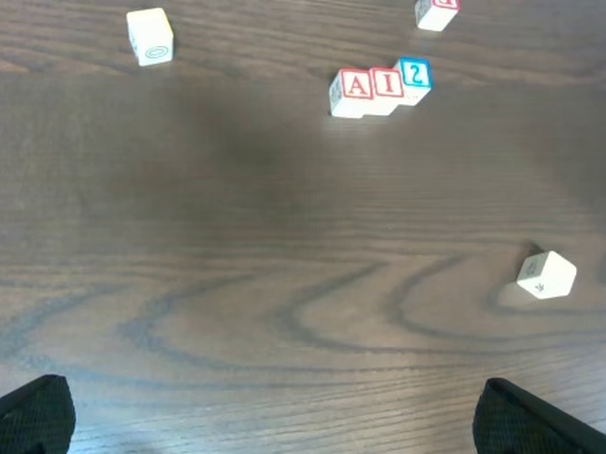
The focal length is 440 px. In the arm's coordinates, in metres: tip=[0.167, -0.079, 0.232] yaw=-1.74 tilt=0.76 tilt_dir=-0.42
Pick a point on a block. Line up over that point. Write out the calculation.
Block: at (151, 34)
Spot straight below the gripper: (191, 376)
Error right in the image: about -0.050 m
Error up in the image: about 0.264 m
Image right, in the arm's axes = (cos(yaw), sin(yaw)) = (cos(-1.74), sin(-1.74)) = (-0.168, -0.986)
Image up, in the arm's axes = (-sin(yaw), cos(yaw)) = (0.986, -0.168)
Move = error right * image right + error up * image up = -0.050 * (-0.168, -0.986) + 0.264 * (0.986, -0.168) = (0.269, 0.005) m
Goal = tip + move = (0.167, -0.079) + (0.269, 0.005) = (0.436, -0.074) m
Distance to move = sqrt(0.269^2 + 0.005^2) = 0.269 m
Lined up to begin with (within 0.02 m)? 0.269 >= 0.02, so no
